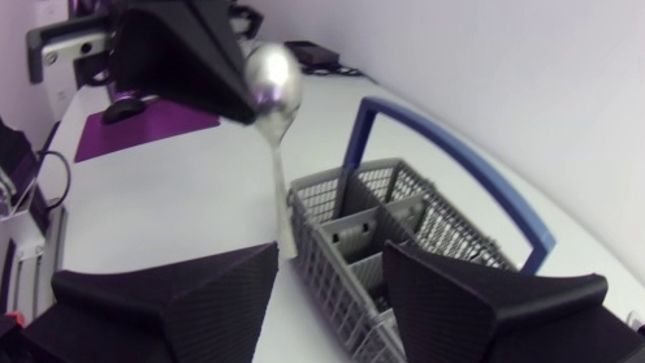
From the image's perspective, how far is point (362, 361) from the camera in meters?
0.231

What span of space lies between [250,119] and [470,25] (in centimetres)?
71.2

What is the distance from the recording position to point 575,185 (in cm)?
47.5

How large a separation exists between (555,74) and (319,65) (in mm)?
766

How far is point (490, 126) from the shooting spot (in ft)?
2.100

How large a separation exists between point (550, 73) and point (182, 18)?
671 mm

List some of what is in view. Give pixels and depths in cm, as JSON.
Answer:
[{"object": "basket", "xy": [349, 234], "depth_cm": 29.3}, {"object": "spoon", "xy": [271, 80], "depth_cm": 11.9}]

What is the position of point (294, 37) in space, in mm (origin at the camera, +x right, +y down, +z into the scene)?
(-145, -718, 1349)

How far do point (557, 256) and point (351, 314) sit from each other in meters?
0.425

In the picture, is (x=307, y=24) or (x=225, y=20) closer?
(x=225, y=20)

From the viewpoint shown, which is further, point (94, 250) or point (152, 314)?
point (94, 250)

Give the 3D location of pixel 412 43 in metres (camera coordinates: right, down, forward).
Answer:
(0.263, -0.404, 0.772)

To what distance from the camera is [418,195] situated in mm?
308

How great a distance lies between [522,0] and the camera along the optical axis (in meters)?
0.450

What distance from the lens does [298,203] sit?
286 mm

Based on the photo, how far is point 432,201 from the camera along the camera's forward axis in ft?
1.057

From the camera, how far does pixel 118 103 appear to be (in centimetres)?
59.1

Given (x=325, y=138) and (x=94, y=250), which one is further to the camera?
(x=325, y=138)
